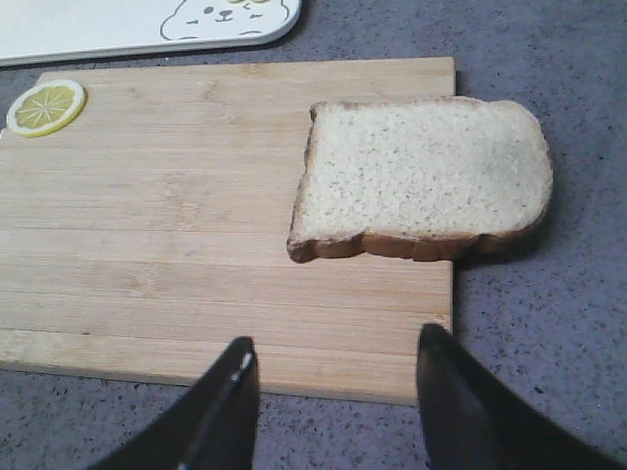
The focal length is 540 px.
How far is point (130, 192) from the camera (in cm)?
34.1
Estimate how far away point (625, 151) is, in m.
0.322
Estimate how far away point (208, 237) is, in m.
0.312
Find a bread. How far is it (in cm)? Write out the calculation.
Pixel: (437, 177)
Endpoints: (300, 181), (552, 176)
Span in pixels = √((552 − 300)² + (181 − 176)²) = 252 px
Actual span ≈ 13.4 cm
Depth = focal length × actual span ÷ span in pixels = 540 × 13.4 ÷ 252 = 28.7 cm
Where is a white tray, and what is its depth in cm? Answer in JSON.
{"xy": [43, 17], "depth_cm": 49.6}
